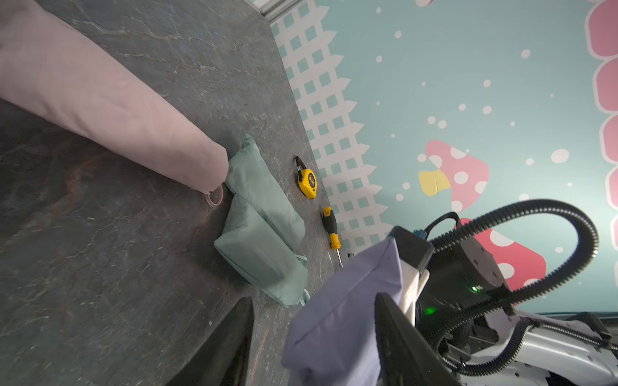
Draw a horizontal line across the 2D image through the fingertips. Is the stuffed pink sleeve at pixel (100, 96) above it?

Yes

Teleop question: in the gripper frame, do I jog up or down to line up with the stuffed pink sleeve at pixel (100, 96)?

Up

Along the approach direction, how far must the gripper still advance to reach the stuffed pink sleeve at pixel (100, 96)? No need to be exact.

About 4 in

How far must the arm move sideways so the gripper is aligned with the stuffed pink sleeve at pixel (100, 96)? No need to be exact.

Left by 6 in

